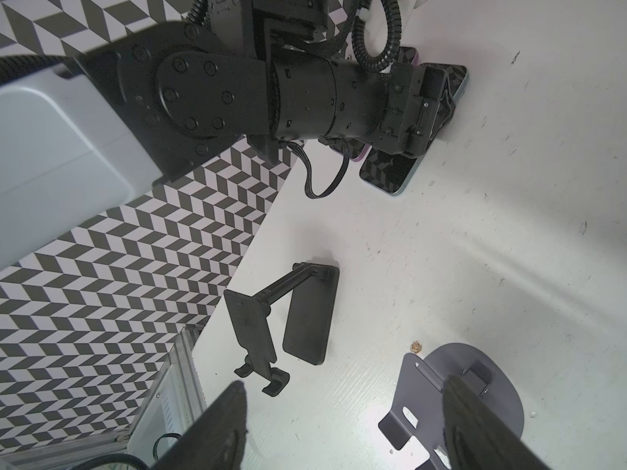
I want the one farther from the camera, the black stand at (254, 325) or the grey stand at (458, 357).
black stand
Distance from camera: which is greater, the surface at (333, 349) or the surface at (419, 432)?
surface at (333, 349)
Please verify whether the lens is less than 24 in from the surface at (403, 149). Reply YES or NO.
YES
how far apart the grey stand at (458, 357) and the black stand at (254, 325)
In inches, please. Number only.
7.5
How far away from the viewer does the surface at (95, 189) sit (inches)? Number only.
5.5
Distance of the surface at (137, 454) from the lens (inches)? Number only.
22.0
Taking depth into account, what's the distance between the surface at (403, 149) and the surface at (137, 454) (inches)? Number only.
29.5
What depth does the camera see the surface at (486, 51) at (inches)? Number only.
10.8
